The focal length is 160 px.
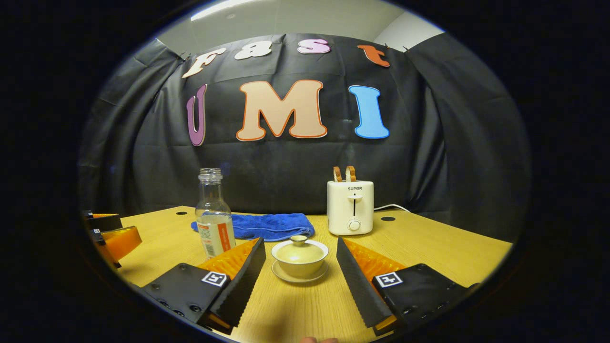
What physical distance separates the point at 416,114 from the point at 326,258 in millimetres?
799

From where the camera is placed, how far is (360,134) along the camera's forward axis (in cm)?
58.0

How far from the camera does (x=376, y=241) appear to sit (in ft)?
1.06

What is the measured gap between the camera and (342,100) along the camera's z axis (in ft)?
1.89

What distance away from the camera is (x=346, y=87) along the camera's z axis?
0.57 metres

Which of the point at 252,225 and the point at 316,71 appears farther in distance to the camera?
the point at 316,71

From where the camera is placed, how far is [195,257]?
21.7 cm

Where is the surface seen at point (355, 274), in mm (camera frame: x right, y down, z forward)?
(36, 79, 82)

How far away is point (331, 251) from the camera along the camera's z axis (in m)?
0.30

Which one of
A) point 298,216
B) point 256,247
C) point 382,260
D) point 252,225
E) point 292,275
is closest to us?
point 382,260

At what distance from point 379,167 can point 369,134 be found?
0.17 m

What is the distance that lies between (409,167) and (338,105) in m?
0.45

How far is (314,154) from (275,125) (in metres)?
0.20

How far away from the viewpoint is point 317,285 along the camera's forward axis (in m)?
0.18

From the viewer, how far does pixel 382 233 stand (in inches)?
14.66

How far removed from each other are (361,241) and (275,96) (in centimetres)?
66.1

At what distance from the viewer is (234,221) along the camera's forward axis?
0.43 meters

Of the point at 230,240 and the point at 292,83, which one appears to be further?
the point at 292,83

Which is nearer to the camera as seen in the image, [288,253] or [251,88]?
[288,253]

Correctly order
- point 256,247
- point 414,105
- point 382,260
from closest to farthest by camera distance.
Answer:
point 382,260 → point 256,247 → point 414,105

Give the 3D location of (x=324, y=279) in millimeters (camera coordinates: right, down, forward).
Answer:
(31, 196, 194)

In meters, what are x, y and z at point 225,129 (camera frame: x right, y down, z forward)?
(-0.342, -0.222, 0.560)

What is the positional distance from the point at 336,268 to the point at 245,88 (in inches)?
30.04
